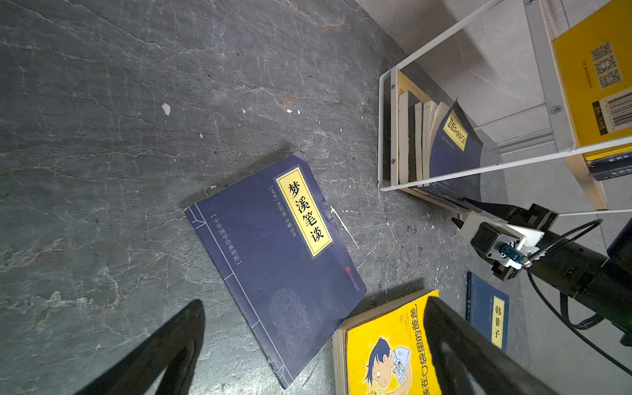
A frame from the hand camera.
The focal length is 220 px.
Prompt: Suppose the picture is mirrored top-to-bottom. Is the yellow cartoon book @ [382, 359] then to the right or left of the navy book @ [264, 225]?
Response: Right

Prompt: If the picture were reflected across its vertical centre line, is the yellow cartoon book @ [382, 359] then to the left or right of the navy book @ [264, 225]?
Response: Left

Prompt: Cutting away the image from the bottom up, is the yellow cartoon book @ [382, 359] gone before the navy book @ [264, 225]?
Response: Yes

